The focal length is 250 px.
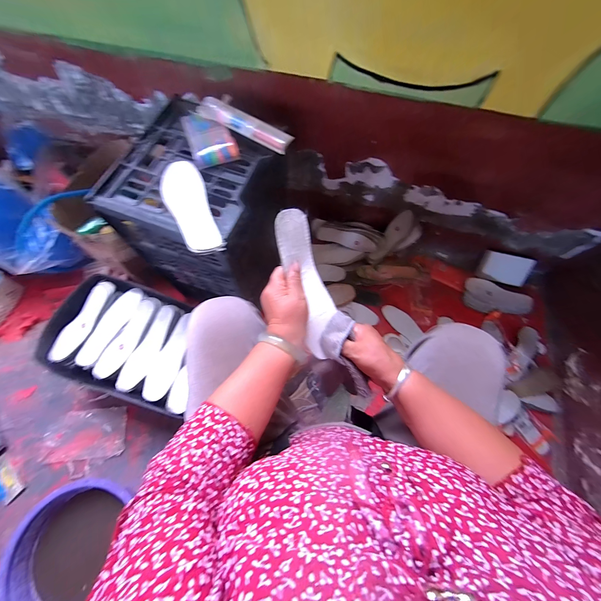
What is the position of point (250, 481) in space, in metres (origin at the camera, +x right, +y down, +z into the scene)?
(-0.048, 0.175, 0.243)

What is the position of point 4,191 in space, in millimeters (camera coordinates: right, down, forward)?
(-822, -303, 700)

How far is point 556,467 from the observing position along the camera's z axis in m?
0.733

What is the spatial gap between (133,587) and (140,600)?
0.043ft

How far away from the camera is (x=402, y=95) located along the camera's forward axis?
567 millimetres

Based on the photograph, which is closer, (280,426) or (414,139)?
(280,426)

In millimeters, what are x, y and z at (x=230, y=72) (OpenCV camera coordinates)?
(-169, -554, 613)

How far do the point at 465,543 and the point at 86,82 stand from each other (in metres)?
1.182

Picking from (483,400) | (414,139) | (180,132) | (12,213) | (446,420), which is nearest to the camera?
(446,420)

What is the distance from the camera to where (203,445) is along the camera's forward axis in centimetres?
27.2

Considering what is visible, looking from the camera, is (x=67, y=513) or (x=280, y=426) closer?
(x=280, y=426)

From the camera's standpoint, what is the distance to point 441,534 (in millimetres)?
186

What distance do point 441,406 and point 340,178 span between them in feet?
2.355

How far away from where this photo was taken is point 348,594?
6.23 inches

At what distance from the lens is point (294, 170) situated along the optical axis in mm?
784

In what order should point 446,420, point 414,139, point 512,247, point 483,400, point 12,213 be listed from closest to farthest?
point 446,420, point 483,400, point 414,139, point 12,213, point 512,247

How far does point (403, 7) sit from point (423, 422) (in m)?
0.706

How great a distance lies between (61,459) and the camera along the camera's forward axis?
723mm

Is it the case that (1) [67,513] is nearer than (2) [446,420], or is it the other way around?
(2) [446,420]

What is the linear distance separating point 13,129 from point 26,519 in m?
1.192

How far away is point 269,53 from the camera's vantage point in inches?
21.51

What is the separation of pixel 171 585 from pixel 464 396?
0.408 m

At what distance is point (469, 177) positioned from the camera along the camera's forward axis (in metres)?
0.724
